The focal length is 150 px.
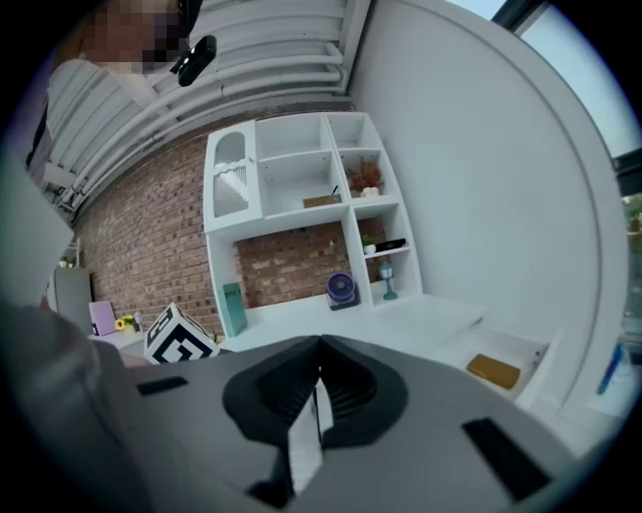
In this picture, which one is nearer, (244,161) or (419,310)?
(419,310)

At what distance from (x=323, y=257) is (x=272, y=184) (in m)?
0.57

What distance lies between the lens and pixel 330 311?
79.5 centimetres

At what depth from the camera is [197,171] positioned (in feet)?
3.04

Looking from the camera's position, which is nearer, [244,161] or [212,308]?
[244,161]

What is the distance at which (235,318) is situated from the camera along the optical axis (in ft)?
2.13

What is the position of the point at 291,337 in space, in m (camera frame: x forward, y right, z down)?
(0.548, -0.116, 0.312)

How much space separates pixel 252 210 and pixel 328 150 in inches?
19.87

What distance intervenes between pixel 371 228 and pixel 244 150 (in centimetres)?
89.6

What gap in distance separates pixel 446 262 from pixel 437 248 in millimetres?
84

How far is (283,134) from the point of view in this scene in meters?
0.82

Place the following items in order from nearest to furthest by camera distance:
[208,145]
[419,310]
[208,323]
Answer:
[419,310] → [208,145] → [208,323]

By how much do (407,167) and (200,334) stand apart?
42.88 inches

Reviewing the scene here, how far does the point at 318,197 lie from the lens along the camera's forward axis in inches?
28.56

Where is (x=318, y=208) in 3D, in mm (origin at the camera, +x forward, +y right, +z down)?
(674, -11, -225)

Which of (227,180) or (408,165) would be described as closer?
(227,180)

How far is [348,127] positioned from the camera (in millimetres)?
841

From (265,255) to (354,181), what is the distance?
710 mm

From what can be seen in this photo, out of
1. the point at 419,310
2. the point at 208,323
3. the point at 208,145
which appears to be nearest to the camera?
the point at 419,310

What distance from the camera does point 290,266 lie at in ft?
3.13

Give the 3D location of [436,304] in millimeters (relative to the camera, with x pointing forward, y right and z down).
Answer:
(525, 484, 193)

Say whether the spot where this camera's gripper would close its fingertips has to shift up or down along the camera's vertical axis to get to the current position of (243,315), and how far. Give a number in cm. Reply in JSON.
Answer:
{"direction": "down", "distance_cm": 26.0}

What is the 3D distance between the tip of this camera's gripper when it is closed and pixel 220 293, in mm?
688

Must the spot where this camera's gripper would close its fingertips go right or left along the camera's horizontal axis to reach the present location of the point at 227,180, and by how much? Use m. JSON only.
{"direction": "left", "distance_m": 0.462}

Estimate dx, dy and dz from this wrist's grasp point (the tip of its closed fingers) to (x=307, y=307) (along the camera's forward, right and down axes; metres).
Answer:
(0.761, -0.072, 0.240)

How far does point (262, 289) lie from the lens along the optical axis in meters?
0.93

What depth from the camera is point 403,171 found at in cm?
78.4
